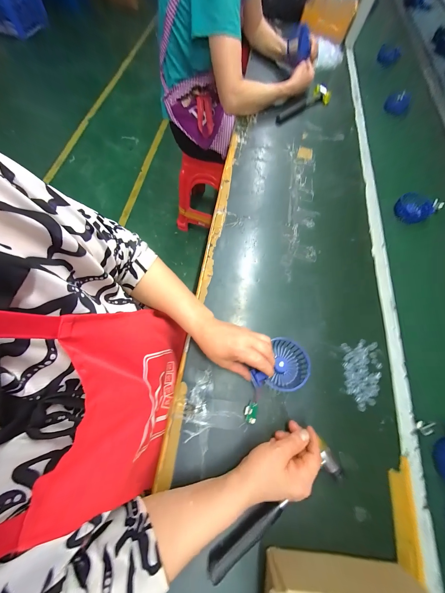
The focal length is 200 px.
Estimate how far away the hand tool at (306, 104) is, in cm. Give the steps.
Edges: (277, 124), (326, 86)
Physical size across the view ≈ 20.0 cm
Size in the image = √((326 - 277)² + (124 - 86)²) = 62 px
Distance from the camera = focal length · physical size / size in the image = 200 · 20.0 / 62 = 64.5 cm
